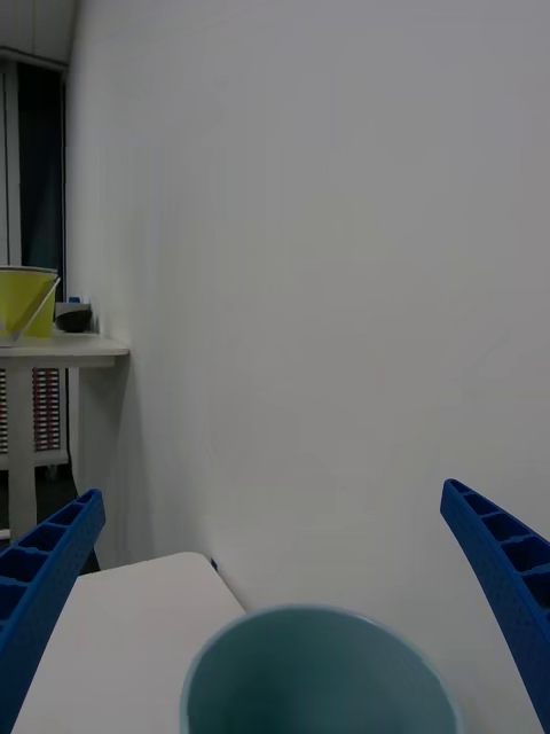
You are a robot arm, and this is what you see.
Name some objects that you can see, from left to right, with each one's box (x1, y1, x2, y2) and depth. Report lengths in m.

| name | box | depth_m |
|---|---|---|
| yellow bucket | [0, 266, 57, 337] | 1.534 |
| dark bowl | [55, 309, 92, 333] | 1.927 |
| teal cup | [180, 607, 462, 734] | 0.338 |

